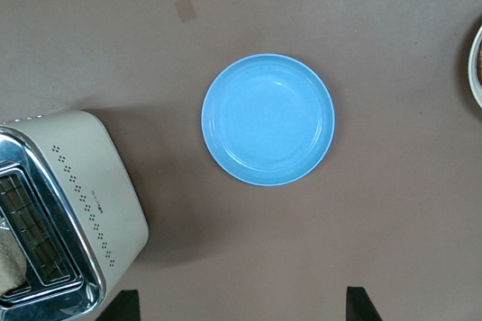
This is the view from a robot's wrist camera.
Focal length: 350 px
**Question:** Compute the distance along the gripper's forward axis from the finger tips to the toaster seen at <53, 182>. [mm]
**Answer:** 225 millimeters.

**Question:** Range to the plate seen at <268, 115>? [mm]
**Answer:** 533 millimeters.

**Question:** The gripper needs to line up with the plate seen at <268, 115>; what side-to-side move does that take? [mm]
**Answer:** 10 millimeters right.

**Question:** For pointing straight at the toaster seen at <53, 182>, is the needed shift up or down in the camera frame?
**Answer:** Up.

**Question:** Is the toaster seen at <53, 182> leftward or rightward of the gripper?
**Answer:** Left.

